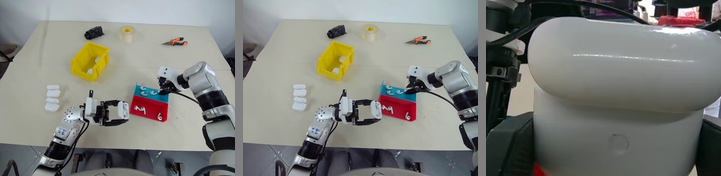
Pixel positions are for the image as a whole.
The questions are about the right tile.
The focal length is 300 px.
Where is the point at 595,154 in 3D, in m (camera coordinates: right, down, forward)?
(-0.002, 0.019, 0.085)

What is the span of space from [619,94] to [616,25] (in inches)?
0.75

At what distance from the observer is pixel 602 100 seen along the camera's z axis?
0.251ft

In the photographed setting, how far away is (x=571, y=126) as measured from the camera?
0.273ft

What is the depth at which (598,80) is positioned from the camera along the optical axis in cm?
7.4

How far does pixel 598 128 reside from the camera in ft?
0.273

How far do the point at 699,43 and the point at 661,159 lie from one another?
0.111ft

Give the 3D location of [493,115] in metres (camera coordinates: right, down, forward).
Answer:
(-0.102, 0.025, 0.272)

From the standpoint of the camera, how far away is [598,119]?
8.3 cm

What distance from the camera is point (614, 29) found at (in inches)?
3.09

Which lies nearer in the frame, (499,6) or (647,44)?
(647,44)

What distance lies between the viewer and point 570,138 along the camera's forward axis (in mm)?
84

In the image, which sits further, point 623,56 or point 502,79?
point 502,79

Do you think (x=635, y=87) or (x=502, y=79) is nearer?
(x=635, y=87)

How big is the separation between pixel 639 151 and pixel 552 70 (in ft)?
0.111

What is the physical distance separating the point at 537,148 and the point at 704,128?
50 mm

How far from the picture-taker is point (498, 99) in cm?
27.1

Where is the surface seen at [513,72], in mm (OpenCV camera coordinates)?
(-85, -15, 277)

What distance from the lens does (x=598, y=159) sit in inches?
3.37

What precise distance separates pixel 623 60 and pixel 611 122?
0.74 inches

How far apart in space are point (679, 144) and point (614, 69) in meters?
0.030
